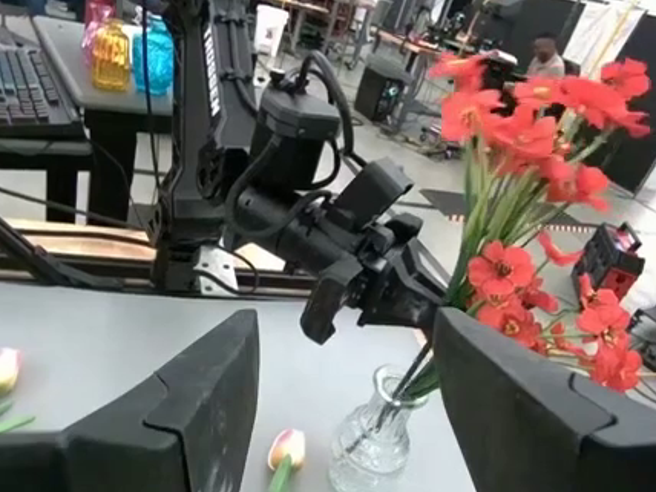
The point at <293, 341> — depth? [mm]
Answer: 638mm.
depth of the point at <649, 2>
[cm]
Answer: 492.8cm.
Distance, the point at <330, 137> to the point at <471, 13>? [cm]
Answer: 540.2cm.
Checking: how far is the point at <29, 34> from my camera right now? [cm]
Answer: 113.7cm.
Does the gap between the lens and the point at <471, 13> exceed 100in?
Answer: Yes.
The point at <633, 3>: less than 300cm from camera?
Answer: No.
